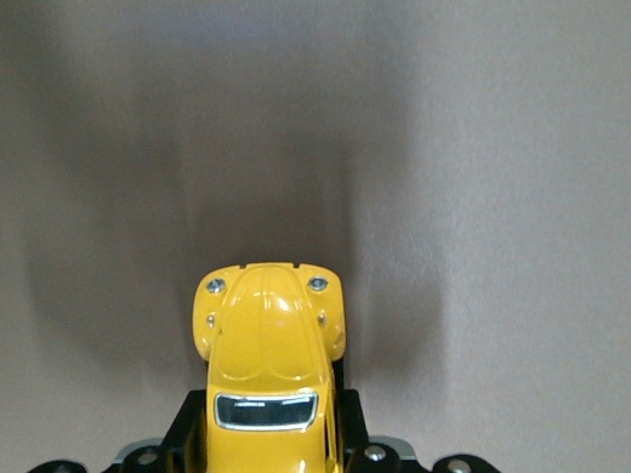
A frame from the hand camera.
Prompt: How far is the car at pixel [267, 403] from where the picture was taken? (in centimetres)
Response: 11.9 cm

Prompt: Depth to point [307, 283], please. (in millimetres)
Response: 135 mm

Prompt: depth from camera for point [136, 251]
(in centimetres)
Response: 15.3 cm

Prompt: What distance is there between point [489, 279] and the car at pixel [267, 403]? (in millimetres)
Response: 81 mm

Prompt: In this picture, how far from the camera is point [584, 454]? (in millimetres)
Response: 159 mm

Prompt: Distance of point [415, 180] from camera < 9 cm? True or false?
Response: false

